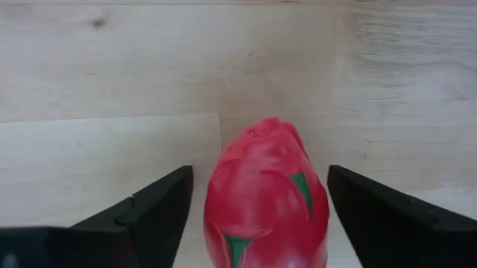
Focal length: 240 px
Where along the depth axis is the red toy fruit located at x=267, y=212, counting from the camera?
(A) 0.034 meters
(B) 0.050 meters
(C) 0.075 meters
Answer:
C
